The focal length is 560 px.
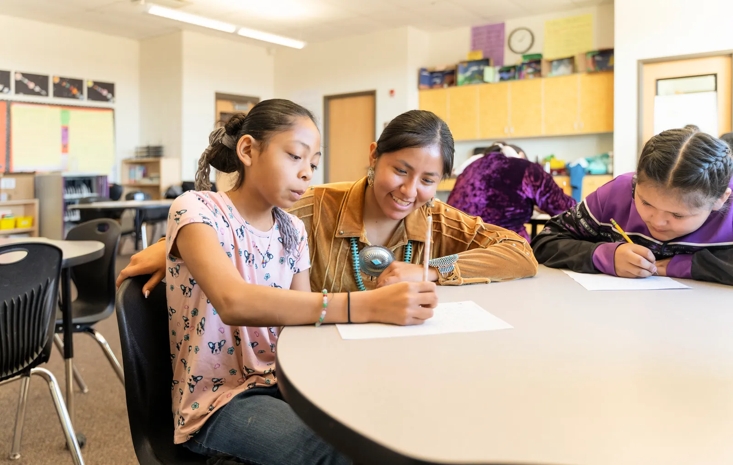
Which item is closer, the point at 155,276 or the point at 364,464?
the point at 364,464

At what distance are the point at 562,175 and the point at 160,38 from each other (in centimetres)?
579

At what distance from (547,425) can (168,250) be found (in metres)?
0.75

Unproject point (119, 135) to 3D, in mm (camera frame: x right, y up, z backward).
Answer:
(-3544, 1392, -8008)

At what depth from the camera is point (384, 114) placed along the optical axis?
301 inches

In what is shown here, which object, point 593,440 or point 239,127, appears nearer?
point 593,440

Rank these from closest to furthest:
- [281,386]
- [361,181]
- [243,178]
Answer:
[281,386] → [243,178] → [361,181]

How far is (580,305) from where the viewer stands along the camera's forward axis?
3.67 feet

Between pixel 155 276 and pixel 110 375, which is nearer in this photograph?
pixel 155 276

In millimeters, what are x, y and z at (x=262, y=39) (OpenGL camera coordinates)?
(-1377, 2551, -7363)

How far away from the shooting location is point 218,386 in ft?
3.43

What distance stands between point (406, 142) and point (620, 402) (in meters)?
0.91

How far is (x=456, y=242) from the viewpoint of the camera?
157 cm

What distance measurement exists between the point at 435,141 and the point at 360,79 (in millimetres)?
6703

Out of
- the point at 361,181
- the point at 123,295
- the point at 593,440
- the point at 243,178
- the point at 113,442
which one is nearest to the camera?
the point at 593,440

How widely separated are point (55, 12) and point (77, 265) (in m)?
5.80

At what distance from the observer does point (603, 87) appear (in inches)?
236

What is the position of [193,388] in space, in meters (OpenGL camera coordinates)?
(-0.32, -0.29, -1.02)

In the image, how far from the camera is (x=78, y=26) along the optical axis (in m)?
7.44

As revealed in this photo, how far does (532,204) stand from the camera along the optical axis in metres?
2.76

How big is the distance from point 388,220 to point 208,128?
7035 mm

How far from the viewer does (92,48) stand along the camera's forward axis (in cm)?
771

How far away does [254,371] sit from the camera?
1085 mm
